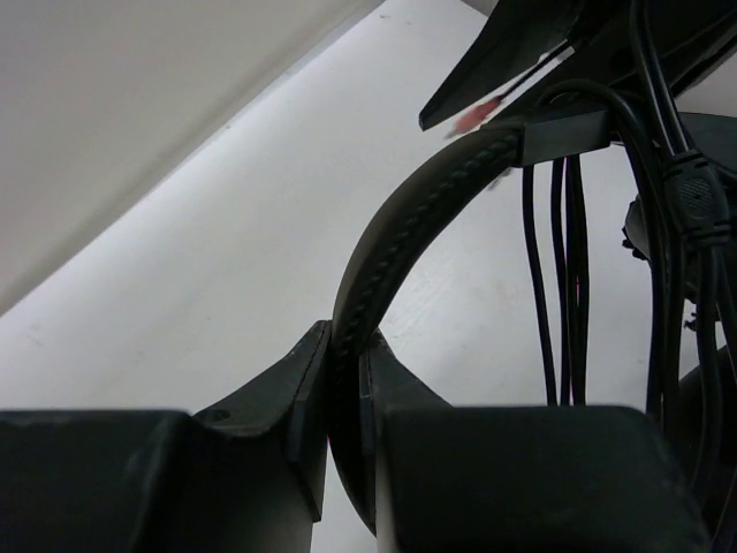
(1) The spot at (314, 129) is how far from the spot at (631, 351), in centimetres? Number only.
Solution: 51.6
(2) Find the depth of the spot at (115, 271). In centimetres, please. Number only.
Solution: 58.7
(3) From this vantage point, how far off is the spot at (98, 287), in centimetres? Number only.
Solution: 57.9
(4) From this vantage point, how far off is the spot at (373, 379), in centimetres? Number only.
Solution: 9.5
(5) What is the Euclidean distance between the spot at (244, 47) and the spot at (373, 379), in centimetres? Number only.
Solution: 65.5
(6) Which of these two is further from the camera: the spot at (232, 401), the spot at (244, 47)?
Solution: spot at (244, 47)
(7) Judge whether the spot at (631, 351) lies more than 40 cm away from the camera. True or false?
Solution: true
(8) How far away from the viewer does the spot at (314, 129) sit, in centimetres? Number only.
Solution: 65.5
